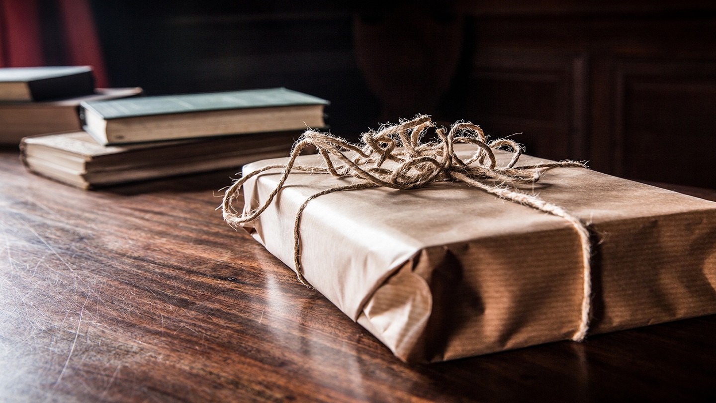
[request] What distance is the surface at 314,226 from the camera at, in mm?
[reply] 538
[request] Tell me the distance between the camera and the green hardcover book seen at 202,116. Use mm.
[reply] 801
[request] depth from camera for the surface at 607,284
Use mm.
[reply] 498
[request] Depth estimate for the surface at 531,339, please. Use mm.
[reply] 494
